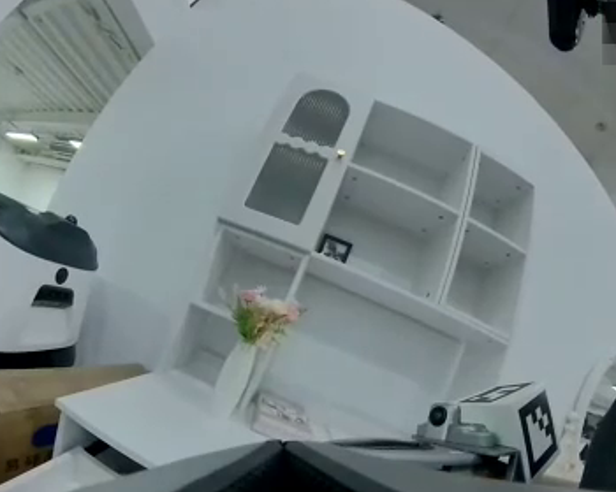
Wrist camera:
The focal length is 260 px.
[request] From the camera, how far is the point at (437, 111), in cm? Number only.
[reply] 130.2
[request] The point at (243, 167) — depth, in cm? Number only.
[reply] 86.8
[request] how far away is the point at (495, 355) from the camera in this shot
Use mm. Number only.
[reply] 759
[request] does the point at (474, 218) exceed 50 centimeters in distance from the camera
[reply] yep
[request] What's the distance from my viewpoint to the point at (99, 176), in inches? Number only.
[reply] 46.4
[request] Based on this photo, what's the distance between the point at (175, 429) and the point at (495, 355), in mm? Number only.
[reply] 987
